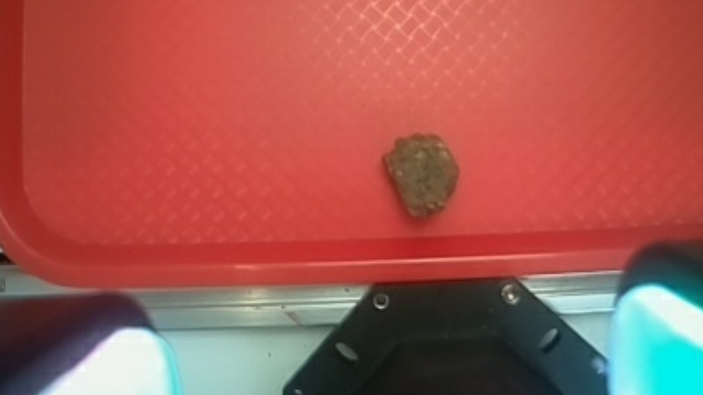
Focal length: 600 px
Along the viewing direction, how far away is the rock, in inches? 10.5 inches.
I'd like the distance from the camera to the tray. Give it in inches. 10.8 inches.
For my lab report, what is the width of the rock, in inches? 1.3 inches.
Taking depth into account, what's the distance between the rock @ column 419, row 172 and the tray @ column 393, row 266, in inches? 1.8 inches.
